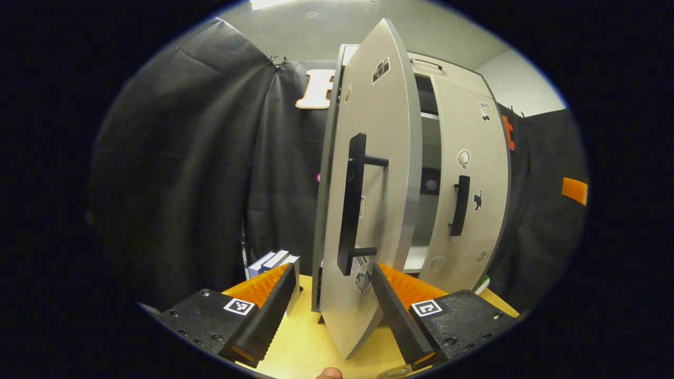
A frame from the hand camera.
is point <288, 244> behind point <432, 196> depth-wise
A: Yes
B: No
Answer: A
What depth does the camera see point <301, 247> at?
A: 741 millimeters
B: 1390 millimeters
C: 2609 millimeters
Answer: A
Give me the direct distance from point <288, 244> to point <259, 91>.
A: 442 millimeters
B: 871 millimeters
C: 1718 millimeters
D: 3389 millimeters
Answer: B
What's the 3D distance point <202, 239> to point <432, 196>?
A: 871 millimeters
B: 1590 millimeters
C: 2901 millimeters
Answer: A
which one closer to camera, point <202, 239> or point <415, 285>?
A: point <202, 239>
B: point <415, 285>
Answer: B
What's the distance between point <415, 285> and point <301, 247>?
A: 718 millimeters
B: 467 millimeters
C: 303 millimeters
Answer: A
